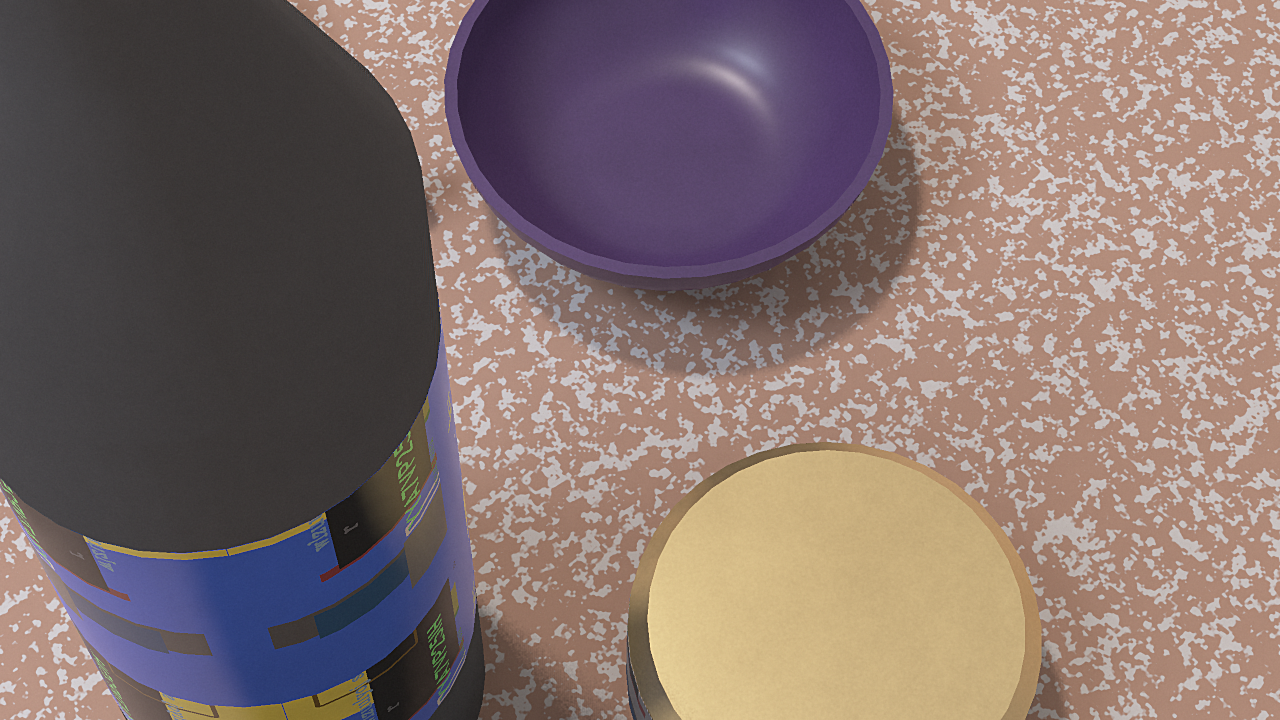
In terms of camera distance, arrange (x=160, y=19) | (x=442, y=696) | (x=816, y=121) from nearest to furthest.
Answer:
(x=160, y=19), (x=442, y=696), (x=816, y=121)

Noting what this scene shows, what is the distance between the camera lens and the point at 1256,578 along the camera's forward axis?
1.645ft

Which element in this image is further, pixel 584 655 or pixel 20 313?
pixel 584 655

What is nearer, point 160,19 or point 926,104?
point 160,19

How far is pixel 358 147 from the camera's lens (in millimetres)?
309

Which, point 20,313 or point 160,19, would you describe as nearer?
point 160,19

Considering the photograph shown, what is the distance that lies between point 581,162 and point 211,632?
0.698 ft

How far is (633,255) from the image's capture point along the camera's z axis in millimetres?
533

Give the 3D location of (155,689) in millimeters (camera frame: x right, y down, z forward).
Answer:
(-85, 58, 396)

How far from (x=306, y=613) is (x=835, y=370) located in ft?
0.630

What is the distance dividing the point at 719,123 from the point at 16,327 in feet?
0.925

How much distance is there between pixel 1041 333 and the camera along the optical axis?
1.743ft

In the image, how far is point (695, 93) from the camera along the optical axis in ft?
1.834

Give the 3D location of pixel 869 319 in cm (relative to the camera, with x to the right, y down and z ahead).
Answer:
(5.4, -1.0, 53.3)

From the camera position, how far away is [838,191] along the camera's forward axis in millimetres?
526

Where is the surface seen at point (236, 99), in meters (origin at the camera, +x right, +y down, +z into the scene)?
(-0.051, -0.033, 0.284)

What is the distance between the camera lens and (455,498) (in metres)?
0.397

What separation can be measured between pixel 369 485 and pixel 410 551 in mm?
35

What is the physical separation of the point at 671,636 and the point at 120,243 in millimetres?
197

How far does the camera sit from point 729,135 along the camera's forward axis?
1.814ft

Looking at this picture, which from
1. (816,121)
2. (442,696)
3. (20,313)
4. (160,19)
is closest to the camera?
(160,19)

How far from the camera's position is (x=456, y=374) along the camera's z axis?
0.524 metres

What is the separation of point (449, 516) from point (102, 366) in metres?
0.107
